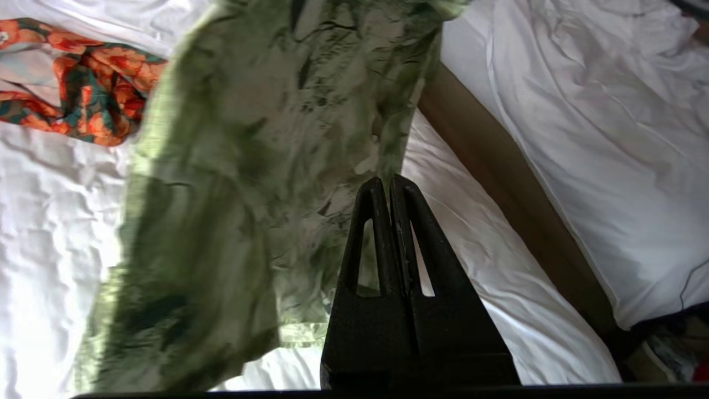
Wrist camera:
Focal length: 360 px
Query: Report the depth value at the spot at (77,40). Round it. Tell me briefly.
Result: 0.75 metres.
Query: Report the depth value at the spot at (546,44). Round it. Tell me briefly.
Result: 1.23 metres.
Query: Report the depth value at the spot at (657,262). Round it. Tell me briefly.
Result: 1.06 metres.
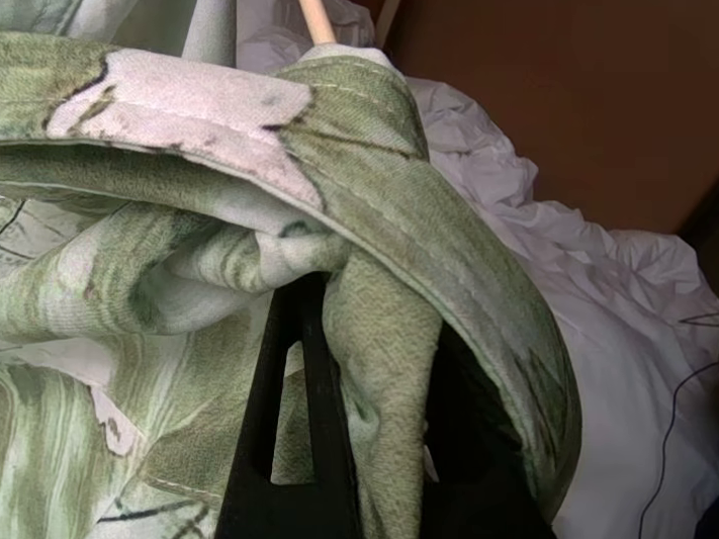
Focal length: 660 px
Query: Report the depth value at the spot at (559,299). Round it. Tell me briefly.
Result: 1.31 metres.
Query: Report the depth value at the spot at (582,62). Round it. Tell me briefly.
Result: 2.17 metres.
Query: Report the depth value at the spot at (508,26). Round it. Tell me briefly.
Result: 2.36 metres.
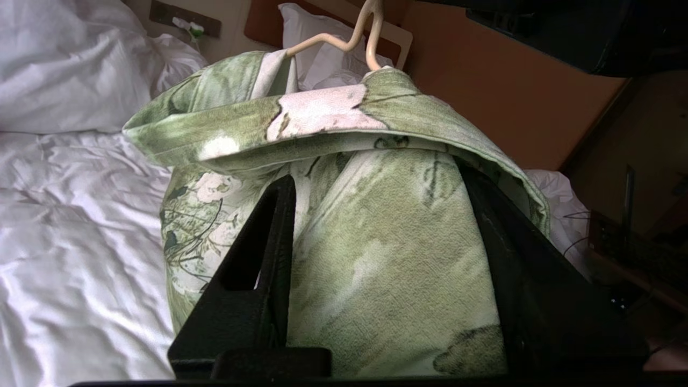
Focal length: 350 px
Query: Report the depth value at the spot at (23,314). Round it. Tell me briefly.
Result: 0.40 metres.
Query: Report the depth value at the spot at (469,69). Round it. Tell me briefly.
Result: 2.26 metres.
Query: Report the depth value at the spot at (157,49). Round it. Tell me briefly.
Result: 1.05 metres.
